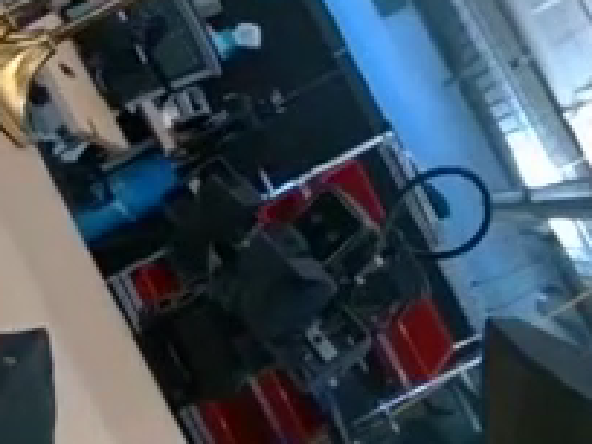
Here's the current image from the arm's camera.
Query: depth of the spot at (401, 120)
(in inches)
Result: Close to 183.8 inches.
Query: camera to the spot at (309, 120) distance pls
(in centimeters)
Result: Somewhere near 499.5 centimeters.
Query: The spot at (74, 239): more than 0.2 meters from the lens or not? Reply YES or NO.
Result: YES
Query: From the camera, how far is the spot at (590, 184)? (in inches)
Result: Estimated at 174.8 inches.
